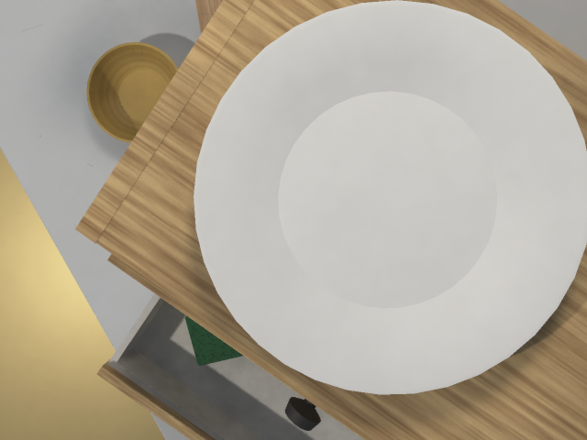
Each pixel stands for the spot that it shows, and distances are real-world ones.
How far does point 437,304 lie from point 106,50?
56.7 cm

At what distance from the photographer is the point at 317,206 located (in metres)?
0.380

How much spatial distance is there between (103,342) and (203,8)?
104.4 centimetres

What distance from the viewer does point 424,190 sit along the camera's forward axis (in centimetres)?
37.4

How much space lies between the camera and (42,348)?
5.118 feet

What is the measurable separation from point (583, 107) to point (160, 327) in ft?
1.854

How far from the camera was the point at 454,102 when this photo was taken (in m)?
0.367

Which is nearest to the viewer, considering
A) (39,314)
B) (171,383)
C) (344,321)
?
(344,321)

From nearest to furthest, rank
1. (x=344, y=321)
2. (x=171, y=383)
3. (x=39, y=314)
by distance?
(x=344, y=321) → (x=171, y=383) → (x=39, y=314)

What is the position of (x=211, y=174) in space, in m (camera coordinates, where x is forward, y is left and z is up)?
(0.369, 0.049, 0.027)

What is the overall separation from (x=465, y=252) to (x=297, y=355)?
0.394 ft

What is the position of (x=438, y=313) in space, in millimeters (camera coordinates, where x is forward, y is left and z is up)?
(377, -89, -58)

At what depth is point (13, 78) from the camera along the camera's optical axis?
776 millimetres

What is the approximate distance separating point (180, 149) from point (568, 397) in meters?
0.288

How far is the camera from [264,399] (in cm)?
76.9

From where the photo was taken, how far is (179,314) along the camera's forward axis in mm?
768

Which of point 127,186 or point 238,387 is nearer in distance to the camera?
point 127,186

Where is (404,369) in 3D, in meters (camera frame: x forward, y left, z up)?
(0.372, -0.067, -0.091)

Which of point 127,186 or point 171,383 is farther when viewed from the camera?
point 171,383

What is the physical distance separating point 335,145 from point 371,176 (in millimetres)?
29

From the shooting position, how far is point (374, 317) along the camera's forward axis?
15.00 inches

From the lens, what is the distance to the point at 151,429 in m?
1.558
